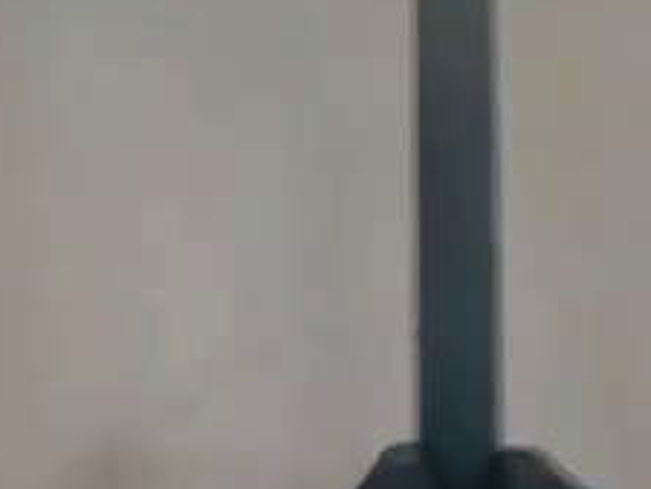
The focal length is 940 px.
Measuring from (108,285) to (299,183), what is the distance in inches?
1.66

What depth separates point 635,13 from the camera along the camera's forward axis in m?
0.21

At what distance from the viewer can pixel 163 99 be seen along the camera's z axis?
0.19 m

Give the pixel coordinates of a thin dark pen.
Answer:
[455,172]

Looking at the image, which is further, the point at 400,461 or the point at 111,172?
the point at 111,172

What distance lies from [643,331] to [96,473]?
4.29 inches

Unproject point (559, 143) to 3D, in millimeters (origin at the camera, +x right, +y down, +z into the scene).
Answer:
(49, -21, 198)

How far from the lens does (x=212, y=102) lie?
0.20 metres

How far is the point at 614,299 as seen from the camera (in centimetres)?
18.7

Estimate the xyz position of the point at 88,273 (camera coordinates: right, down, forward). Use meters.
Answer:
(-0.044, 0.006, 0.179)

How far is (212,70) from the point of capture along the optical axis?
0.20 m

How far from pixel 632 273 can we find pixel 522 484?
0.358 ft

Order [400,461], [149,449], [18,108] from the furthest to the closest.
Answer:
[18,108] > [149,449] > [400,461]

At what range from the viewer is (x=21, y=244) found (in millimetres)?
180

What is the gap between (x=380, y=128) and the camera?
0.20 m

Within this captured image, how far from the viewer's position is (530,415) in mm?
177

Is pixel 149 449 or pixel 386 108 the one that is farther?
pixel 386 108
